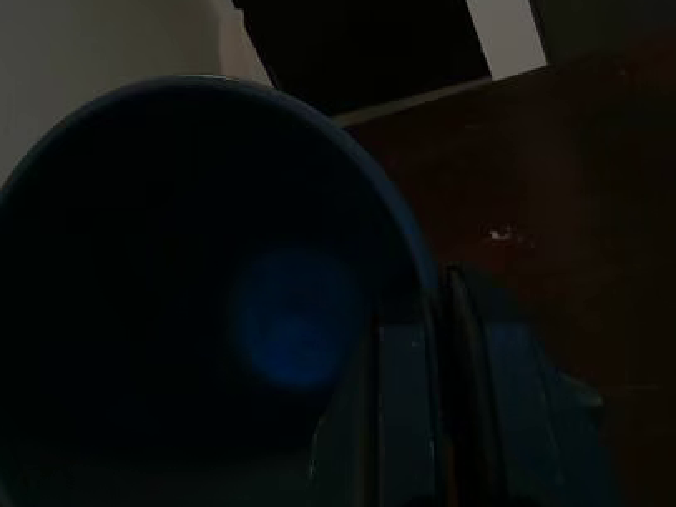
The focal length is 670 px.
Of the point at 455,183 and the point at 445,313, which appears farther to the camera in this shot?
the point at 455,183

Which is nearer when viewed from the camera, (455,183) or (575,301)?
(575,301)

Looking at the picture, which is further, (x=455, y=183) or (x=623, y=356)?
(x=455, y=183)

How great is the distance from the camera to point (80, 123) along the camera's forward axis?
11.1 cm

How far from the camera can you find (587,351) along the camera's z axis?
0.297 meters

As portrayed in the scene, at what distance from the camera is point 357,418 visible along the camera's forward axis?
0.076m

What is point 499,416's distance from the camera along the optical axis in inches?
2.84

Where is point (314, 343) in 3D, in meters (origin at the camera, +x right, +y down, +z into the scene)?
(-0.005, 0.020, 0.156)

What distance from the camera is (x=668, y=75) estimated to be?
464mm

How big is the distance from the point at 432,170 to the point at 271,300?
0.373m

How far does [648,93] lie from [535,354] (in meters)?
0.442

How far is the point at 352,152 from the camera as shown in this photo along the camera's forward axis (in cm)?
10.1

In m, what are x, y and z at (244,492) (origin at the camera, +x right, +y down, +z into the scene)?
(-0.018, 0.046, 0.133)

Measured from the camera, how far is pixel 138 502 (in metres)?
0.127

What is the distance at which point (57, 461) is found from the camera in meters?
0.123

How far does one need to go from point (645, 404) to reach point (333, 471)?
22.5 centimetres

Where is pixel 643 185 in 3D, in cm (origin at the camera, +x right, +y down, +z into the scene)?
(17.4, -3.9, 37.5)

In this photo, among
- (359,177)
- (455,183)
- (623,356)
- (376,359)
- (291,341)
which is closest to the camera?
(376,359)

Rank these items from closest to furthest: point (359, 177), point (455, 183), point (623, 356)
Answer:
point (359, 177)
point (623, 356)
point (455, 183)

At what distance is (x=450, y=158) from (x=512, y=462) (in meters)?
0.459

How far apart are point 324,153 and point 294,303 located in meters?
0.050

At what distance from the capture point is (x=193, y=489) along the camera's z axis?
0.134 metres
